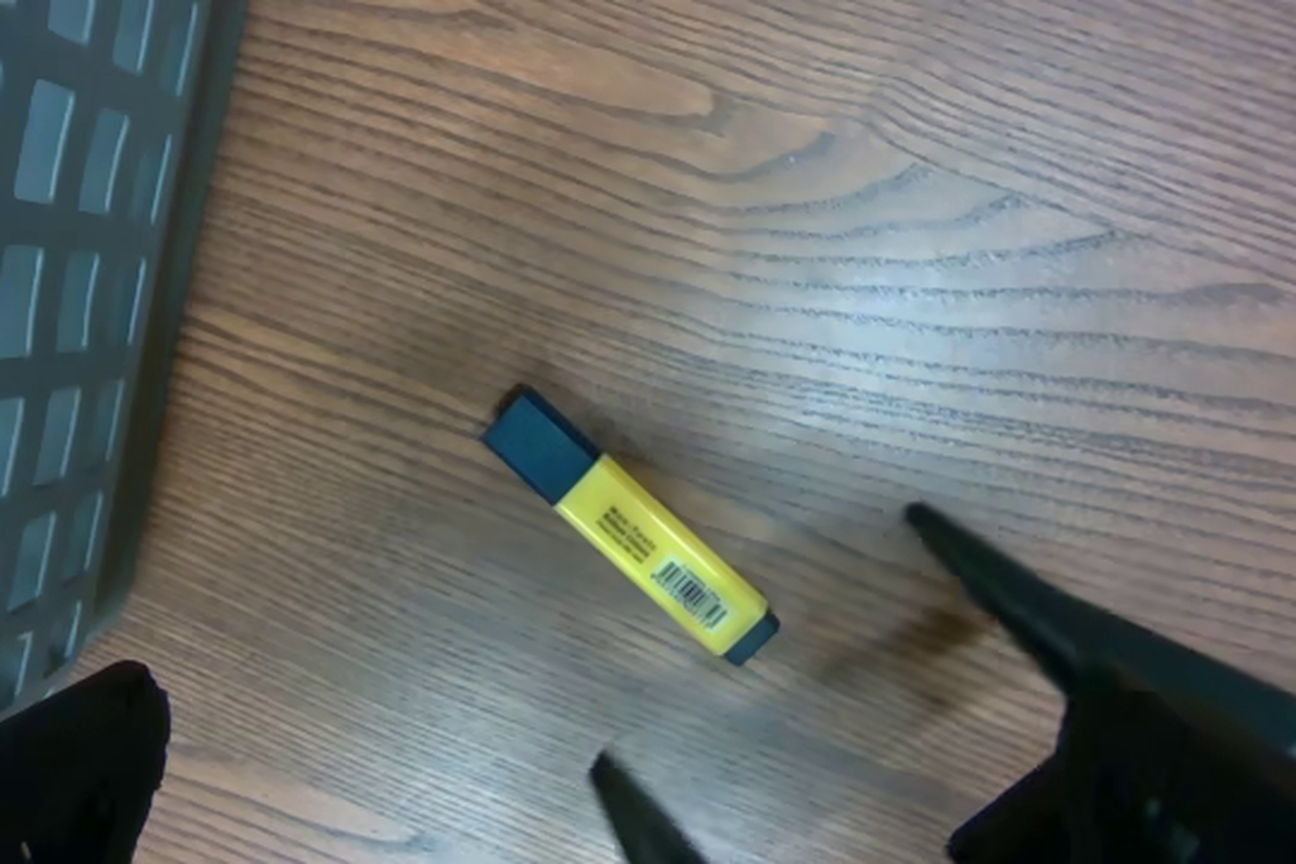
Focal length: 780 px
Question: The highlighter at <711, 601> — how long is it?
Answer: 11.4 cm

